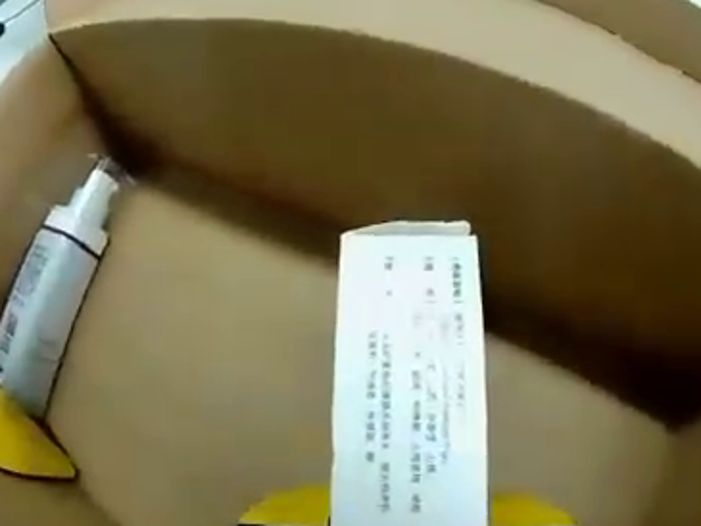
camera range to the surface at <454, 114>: 3.1 in
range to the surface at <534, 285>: 4.6 in
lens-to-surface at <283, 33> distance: 3.2 in
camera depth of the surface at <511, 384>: 4.9 in
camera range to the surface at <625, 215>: 2.9 in
